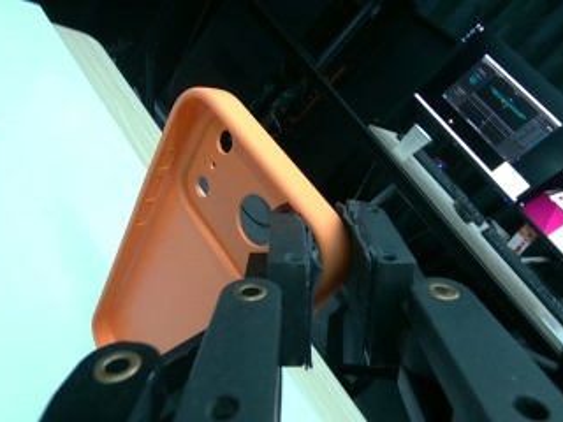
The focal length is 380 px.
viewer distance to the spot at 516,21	1.630 meters.
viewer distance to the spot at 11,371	0.258 meters.
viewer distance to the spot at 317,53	1.969 meters.
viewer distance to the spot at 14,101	0.419 meters.
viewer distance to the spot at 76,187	0.397 meters.
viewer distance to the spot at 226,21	1.507 meters.
